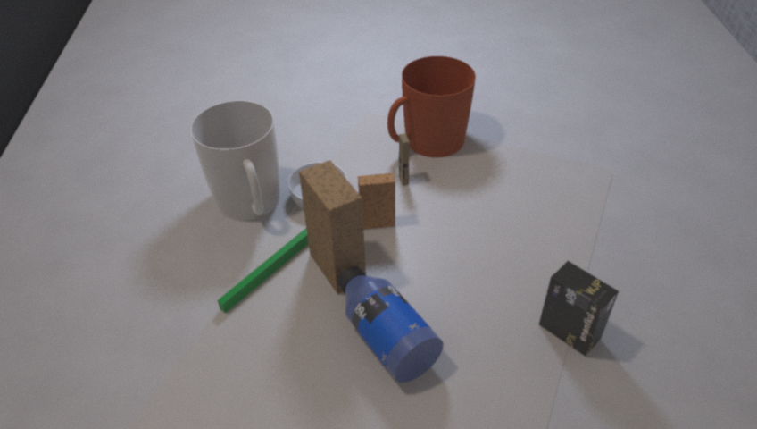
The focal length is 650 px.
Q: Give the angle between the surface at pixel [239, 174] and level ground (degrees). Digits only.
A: 88
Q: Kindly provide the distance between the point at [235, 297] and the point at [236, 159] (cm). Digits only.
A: 15
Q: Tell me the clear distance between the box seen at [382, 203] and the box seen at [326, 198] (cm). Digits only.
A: 3
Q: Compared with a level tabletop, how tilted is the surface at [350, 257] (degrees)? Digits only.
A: 90
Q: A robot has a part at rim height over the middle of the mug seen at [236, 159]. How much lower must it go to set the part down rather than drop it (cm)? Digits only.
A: 11
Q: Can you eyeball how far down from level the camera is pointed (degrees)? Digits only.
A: 44
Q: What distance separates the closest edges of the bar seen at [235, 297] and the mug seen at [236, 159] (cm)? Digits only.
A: 5
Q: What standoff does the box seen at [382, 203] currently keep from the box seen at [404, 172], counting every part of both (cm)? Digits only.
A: 6
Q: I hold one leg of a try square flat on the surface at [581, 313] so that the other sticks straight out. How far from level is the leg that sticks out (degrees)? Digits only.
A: 0
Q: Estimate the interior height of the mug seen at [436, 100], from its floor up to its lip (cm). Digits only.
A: 10
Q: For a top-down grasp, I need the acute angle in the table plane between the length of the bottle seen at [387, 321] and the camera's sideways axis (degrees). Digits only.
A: 56
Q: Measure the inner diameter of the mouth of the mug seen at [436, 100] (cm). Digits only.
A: 9
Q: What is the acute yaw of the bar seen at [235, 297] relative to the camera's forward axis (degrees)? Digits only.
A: 40
